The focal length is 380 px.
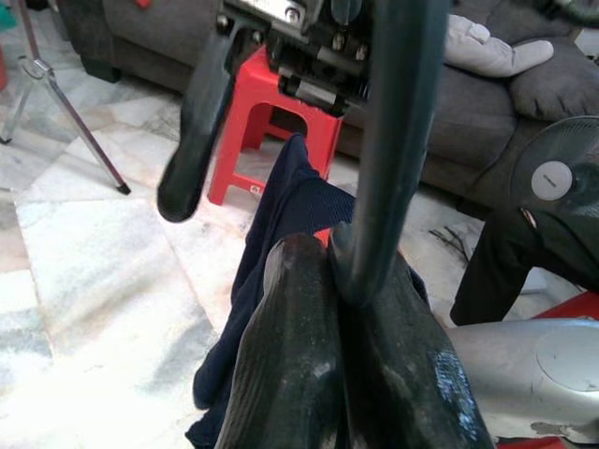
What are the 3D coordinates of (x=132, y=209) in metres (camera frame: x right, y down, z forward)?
(-0.487, -0.043, 1.057)

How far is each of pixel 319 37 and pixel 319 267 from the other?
9.9 centimetres

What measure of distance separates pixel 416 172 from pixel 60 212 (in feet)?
3.73

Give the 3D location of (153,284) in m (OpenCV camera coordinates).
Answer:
(-0.372, 0.148, 0.918)

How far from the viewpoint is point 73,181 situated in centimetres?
106.4

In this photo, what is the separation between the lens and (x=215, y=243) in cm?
105.2

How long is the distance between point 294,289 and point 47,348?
0.91m

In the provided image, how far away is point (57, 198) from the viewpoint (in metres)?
1.01

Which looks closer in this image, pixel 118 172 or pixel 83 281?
pixel 83 281

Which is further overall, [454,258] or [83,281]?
[454,258]

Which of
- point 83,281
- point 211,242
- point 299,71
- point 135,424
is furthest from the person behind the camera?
point 211,242

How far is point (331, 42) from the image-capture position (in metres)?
0.14

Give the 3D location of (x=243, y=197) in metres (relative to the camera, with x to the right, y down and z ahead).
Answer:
(-0.196, -0.084, 1.204)

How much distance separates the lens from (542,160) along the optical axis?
1.02 meters

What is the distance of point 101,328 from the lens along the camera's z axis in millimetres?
814

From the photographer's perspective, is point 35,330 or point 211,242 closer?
point 35,330

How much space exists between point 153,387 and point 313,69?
79.9 centimetres

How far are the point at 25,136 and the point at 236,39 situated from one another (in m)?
1.30

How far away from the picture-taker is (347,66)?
0.469ft

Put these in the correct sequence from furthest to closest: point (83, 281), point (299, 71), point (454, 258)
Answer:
1. point (454, 258)
2. point (83, 281)
3. point (299, 71)

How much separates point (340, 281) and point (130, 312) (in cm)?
90.7

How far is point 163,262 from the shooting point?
3.177 ft

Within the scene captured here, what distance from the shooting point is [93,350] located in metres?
0.78
